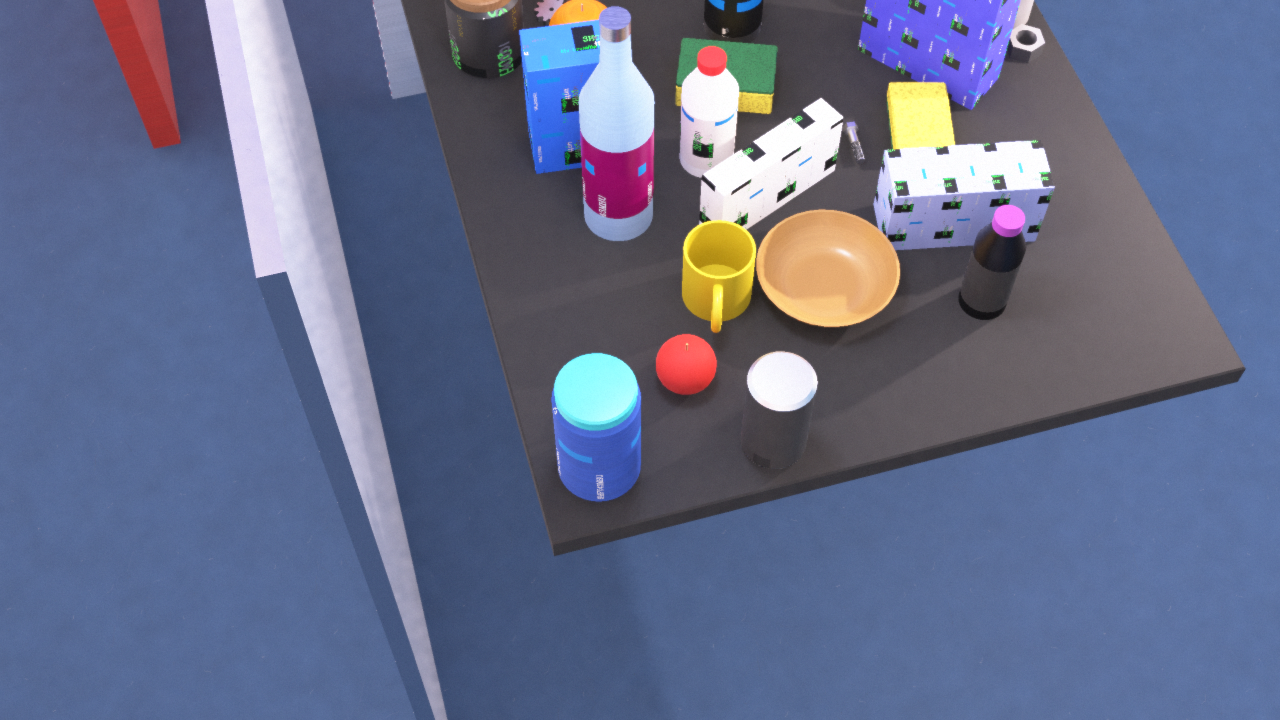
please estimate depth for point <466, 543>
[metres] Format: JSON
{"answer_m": 2.39}

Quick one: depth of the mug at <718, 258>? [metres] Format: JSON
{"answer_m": 1.67}

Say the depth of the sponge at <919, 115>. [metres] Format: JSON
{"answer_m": 1.76}

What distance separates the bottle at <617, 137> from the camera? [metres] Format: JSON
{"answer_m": 1.55}

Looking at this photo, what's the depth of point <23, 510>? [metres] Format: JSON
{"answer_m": 2.42}

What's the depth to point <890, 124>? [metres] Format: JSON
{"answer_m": 1.78}

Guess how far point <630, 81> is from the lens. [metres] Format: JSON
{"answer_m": 1.52}

